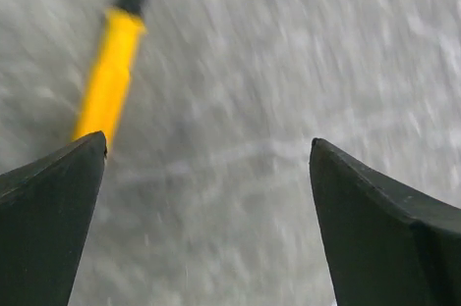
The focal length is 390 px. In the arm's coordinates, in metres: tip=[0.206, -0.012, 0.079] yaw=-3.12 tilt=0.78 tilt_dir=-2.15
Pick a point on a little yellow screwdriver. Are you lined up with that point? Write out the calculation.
Little yellow screwdriver: pixel (106, 94)
Spot straight below the gripper: (146, 101)
Error right in the image ≈ -0.025 m
Error up in the image ≈ 0.010 m
Image right, in the arm's axes = (cos(yaw), sin(yaw)) = (cos(-3.12), sin(-3.12)) = (-1.000, -0.022)
Image up, in the arm's axes = (-sin(yaw), cos(yaw)) = (0.022, -1.000)
Move = error right × image right + error up × image up = -0.025 × (-1.000, -0.022) + 0.010 × (0.022, -1.000) = (0.025, -0.009) m
Target = tip + move = (0.206, -0.012) + (0.025, -0.009) = (0.231, -0.021) m
Distance to move = √(0.025² + (-0.009)²) = 0.027 m
Lined up (within 0.02 m)? 0.027 ≥ 0.02, so no
